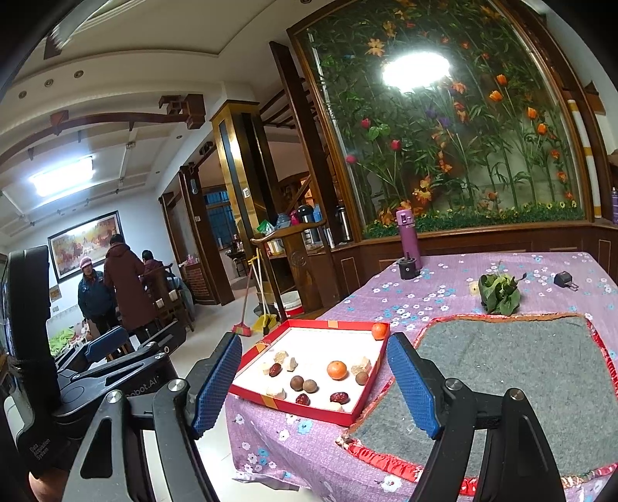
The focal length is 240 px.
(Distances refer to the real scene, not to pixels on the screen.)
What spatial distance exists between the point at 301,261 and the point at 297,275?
8.6cm

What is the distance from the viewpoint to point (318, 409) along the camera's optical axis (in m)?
0.287

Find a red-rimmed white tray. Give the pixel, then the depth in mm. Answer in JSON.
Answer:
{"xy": [309, 411], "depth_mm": 296}

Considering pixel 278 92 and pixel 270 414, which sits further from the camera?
pixel 278 92

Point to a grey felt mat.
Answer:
(522, 371)

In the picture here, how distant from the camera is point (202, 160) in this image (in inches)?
121.87

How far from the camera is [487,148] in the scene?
3.377 feet

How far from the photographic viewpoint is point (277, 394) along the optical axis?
0.341 metres

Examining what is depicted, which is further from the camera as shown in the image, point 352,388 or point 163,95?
point 163,95

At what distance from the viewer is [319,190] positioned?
6.084 feet

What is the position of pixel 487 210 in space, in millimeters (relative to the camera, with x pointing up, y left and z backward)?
(418, -1138, -1183)

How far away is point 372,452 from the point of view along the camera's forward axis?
21.3cm

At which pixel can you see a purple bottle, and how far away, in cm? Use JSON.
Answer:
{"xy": [408, 241], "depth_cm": 80.1}

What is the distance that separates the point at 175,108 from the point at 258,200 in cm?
141.7

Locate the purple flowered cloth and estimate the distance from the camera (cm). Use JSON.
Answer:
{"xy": [444, 294], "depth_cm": 57.5}

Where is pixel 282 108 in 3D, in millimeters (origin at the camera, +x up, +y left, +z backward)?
(2786, 472, -3258)

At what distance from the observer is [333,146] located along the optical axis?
1.640m

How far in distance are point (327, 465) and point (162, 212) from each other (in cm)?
566.2

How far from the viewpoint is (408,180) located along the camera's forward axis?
4.791 feet

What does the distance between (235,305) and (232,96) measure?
9.850ft

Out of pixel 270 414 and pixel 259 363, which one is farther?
pixel 259 363
